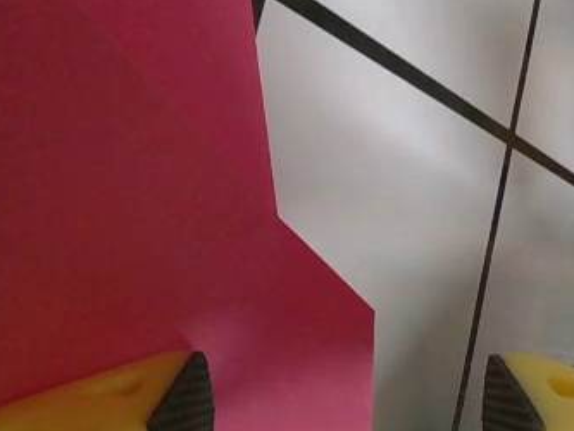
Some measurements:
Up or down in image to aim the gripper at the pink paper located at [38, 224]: Up
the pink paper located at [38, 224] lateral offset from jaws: Left: 0.035 m
